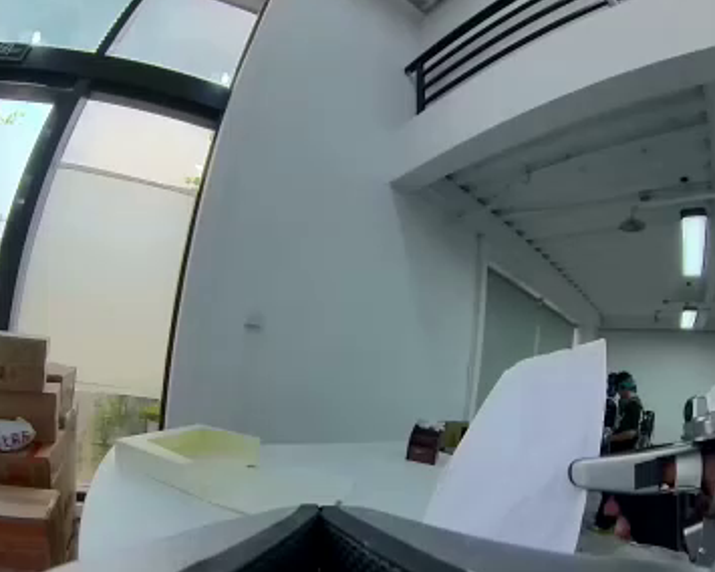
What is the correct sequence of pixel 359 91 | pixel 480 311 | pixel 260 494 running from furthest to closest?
1. pixel 480 311
2. pixel 359 91
3. pixel 260 494

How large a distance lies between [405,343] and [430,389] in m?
0.44

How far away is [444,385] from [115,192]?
8.476ft

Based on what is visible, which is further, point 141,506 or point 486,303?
point 486,303

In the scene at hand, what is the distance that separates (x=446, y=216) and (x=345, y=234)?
1.07 meters

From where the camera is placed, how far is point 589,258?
320.9 cm

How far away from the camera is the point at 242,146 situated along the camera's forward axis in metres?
1.61

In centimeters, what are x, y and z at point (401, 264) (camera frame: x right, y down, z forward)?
(30.7, -15.0, 216.5)

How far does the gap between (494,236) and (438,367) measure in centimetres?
146.7

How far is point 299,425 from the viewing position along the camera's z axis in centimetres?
152.2

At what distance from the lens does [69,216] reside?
126.5 centimetres

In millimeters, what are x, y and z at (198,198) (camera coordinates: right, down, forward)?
(-869, -527, 1595)

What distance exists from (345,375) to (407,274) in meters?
0.86

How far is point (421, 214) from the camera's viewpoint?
2379 millimetres

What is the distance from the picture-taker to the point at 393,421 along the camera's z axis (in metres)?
1.93

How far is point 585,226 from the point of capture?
2.67 meters

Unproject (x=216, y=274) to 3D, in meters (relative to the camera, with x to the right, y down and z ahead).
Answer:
(-0.680, -0.074, 1.403)

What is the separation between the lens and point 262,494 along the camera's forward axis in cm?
52.2

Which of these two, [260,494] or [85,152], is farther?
[85,152]

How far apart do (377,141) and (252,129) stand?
3.041ft

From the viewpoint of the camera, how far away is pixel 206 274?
54.09 inches

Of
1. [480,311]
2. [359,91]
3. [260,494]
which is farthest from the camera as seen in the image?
[480,311]

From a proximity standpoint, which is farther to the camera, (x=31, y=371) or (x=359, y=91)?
(x=359, y=91)
